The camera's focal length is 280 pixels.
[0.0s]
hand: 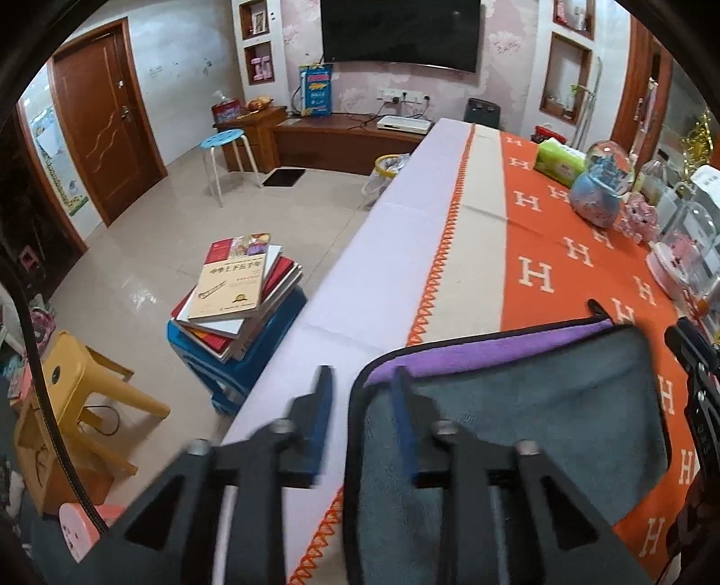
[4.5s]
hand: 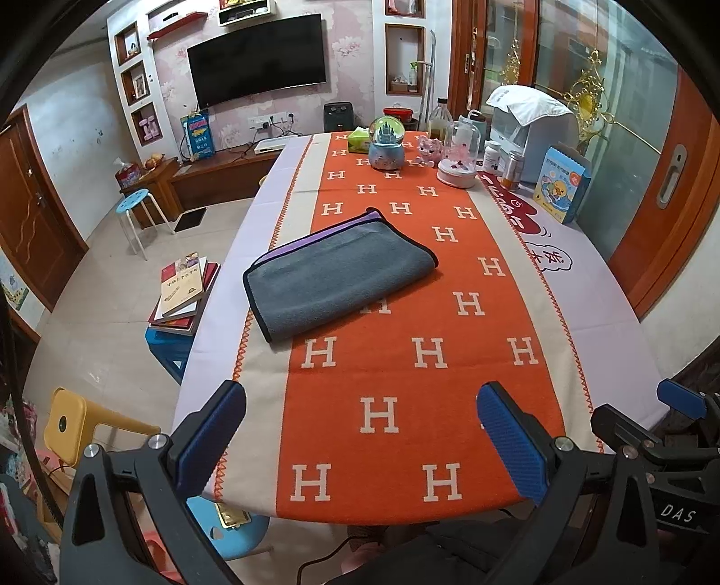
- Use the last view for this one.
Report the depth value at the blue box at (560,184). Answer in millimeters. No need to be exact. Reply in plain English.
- 519 mm.
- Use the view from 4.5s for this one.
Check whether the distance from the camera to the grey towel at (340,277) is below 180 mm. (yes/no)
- no
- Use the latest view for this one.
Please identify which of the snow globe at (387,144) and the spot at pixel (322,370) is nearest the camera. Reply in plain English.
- The spot at pixel (322,370) is closer to the camera.
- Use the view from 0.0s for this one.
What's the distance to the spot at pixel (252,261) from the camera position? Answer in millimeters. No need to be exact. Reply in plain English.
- It's roughly 531 mm from the lens.
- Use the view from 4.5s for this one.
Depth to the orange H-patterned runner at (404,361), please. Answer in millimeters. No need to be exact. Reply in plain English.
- That's 359 mm.
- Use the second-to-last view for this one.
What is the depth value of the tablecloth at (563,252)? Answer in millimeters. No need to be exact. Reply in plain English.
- 287 mm.
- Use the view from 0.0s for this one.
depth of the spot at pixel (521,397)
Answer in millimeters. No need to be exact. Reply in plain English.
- It's roughly 176 mm from the lens.
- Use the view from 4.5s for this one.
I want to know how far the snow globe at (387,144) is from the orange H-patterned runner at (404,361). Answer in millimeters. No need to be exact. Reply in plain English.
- About 580 mm, straight-line.
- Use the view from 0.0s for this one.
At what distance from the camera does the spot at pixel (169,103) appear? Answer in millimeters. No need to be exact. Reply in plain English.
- Roughly 1870 mm from the viewpoint.
